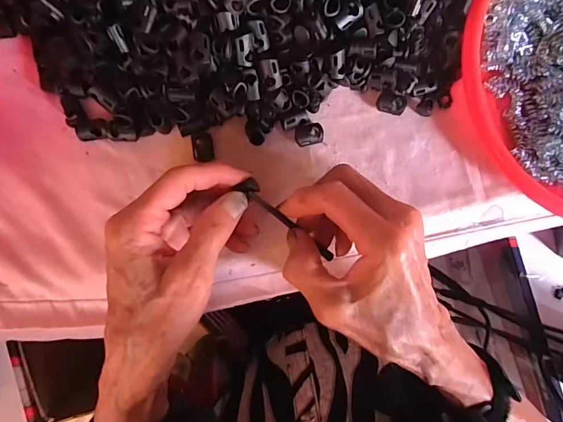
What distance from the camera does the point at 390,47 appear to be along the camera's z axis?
27.8 cm

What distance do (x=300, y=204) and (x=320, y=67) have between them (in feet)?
0.319

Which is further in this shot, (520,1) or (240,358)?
(240,358)

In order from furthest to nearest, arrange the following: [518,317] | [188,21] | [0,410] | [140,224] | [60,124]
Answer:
1. [0,410]
2. [518,317]
3. [60,124]
4. [188,21]
5. [140,224]

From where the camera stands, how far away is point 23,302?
0.960 ft

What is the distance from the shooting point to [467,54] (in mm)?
271

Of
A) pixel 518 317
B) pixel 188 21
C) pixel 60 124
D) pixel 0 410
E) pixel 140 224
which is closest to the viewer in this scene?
pixel 140 224

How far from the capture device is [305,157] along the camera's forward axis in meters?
0.290

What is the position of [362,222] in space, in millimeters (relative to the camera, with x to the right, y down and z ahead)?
(44, 6, 215)

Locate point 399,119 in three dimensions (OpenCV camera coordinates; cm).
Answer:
(8.6, -6.7, 29.2)

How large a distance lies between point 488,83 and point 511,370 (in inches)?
17.09

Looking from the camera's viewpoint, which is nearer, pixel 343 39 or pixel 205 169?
pixel 205 169

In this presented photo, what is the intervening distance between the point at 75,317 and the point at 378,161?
246mm

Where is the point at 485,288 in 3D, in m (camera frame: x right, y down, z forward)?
(0.285, 0.108, 0.547)

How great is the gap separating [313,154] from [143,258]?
13.8 centimetres

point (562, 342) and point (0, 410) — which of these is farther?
point (0, 410)

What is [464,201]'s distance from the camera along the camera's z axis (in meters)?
0.292

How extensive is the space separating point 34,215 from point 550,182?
36.9 centimetres

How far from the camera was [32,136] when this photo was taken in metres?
0.289

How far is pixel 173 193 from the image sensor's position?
233mm

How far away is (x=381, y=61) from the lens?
277 millimetres

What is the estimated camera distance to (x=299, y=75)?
26.9cm

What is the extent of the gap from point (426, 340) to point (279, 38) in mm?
208
